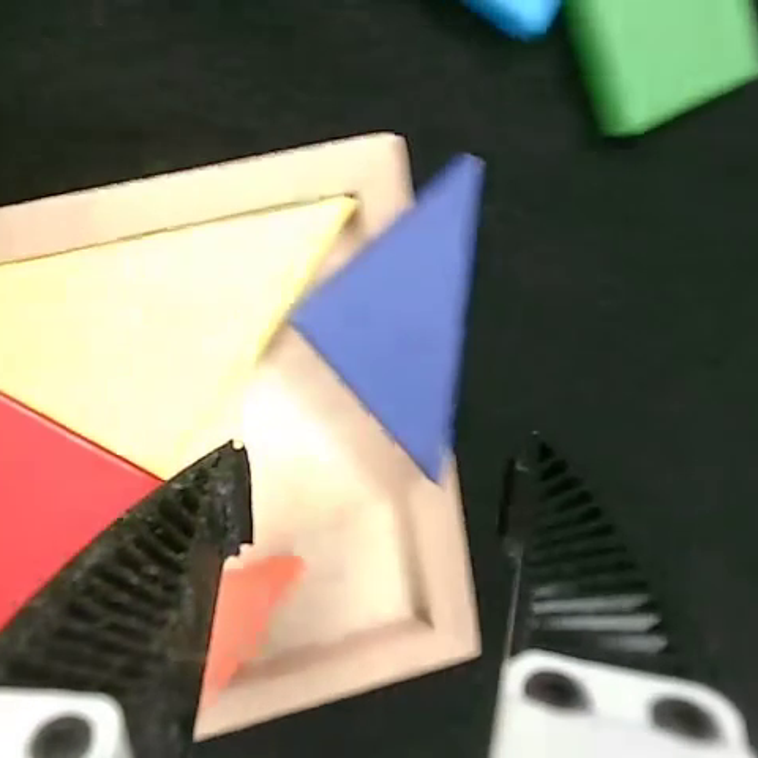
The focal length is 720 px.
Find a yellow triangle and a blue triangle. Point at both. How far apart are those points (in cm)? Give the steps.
Yellow triangle: pixel (127, 340), depth ≈ 15.6 cm
Blue triangle: pixel (384, 319), depth ≈ 16.2 cm
Gap in the image plane ≈ 5.7 cm
Depth gap = 16.2 − 15.6 = 0.6 cm
Distance = √(gap in the image plane² + depth gap²) = √(5.7² + 0.6²) = 5.7 cm
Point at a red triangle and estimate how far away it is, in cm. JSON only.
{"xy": [8, 493], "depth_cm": 15.8}
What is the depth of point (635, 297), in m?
0.180
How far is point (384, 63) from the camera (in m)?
0.152
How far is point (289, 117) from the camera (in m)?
0.150
